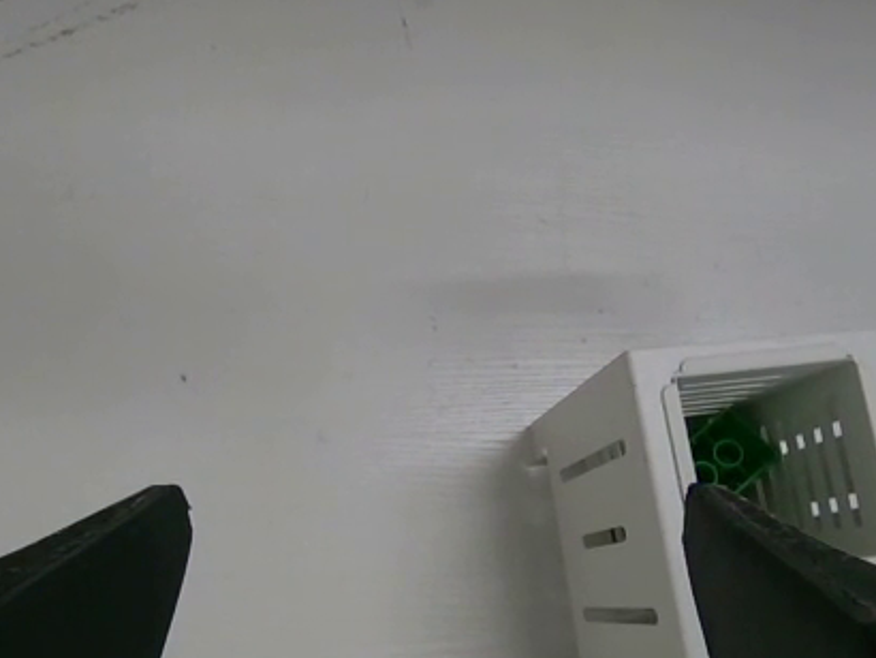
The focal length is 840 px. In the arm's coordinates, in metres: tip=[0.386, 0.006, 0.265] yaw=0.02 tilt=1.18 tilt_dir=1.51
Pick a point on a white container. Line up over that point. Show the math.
White container: at (616, 447)
Spot straight below the gripper: (356, 595)
Error right in the image ≈ 0.091 m
Error up in the image ≈ 0.048 m
Image right, in the arm's axes = (cos(yaw), sin(yaw)) = (cos(0.02), sin(0.02)) = (1.000, 0.020)
Image up, in the arm's axes = (-sin(yaw), cos(yaw)) = (-0.020, 1.000)
Move = error right · image right + error up · image up = 0.091 · (1.000, 0.020) + 0.048 · (-0.020, 1.000) = (0.090, 0.050) m
New position = tip + move = (0.386, 0.006) + (0.090, 0.050) = (0.476, 0.056) m
Distance to move = √(0.090² + 0.050²) = 0.103 m
Lined up already (within 0.02 m)? 0.103 ≥ 0.02, so no
